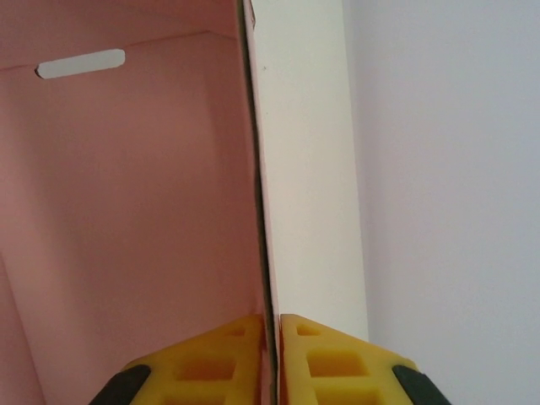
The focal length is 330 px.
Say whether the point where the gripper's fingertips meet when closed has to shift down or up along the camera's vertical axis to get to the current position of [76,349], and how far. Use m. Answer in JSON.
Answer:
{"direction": "down", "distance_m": 0.035}

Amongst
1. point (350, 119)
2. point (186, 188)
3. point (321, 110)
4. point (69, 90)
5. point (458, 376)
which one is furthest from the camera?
point (458, 376)

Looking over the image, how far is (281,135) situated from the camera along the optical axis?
0.843ft

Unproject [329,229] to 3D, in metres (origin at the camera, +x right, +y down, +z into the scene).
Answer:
(0.059, 0.028, 0.338)

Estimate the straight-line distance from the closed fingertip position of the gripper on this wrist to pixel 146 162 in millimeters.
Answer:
104

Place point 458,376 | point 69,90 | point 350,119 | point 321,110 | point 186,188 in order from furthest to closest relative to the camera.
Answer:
point 458,376 > point 350,119 > point 321,110 > point 186,188 > point 69,90

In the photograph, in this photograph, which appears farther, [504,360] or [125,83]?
[504,360]

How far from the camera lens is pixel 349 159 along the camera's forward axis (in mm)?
379

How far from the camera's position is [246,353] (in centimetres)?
6.8

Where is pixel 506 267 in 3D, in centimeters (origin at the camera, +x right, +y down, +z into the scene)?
(27.4, 7.7, 38.0)

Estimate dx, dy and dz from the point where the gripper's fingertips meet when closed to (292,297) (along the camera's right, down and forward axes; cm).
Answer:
(1.7, 4.4, 18.3)

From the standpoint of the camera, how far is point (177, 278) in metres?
0.172

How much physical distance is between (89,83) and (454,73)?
35.2cm

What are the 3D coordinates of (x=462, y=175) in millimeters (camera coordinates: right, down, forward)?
(219, -30, 375)

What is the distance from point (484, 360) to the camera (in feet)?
1.411

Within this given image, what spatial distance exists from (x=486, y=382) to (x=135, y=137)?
1.739 ft

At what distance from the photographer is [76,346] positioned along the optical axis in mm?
156

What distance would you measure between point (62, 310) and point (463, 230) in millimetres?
408

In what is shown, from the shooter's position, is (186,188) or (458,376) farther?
(458,376)

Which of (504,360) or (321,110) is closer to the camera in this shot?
(321,110)

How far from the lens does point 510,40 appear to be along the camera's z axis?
0.313m

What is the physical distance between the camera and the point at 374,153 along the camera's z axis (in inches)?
16.68

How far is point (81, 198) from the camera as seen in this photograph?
148 mm

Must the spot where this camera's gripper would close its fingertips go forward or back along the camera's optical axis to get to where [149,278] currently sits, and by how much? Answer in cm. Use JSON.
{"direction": "forward", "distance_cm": 7.0}

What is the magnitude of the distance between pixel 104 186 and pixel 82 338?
2.90 inches

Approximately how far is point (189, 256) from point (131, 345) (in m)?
0.051

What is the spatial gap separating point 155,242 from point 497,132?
14.06 inches
